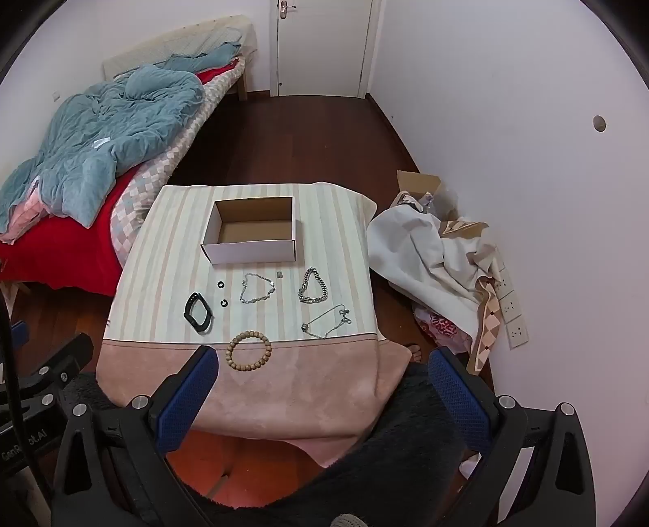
What is the depth value of the surface at (377, 218)? In inches, please.
=> Maybe 40.7 in.
Of the two, the surface at (319, 403) and the surface at (406, 122), which one is farther back?
=> The surface at (406, 122) is the more distant one.
Could you estimate how far the surface at (155, 96) is from the camera? In inches, please.
=> The depth is 35.5 in.
The surface at (155, 96) to the surface at (319, 403), how far? In inches, please.
=> Roughly 61.4 in in a straight line.
Which is the closer of the two, the surface at (457, 310) or the surface at (359, 169)?
=> The surface at (457, 310) is closest.
Please tell me the depth of the surface at (354, 70) as seen from the camera. In inches, please.
=> Close to 74.4 in.
How far is the surface at (377, 218) away from the surface at (354, 70)? In inches, please.
=> ~74.6 in
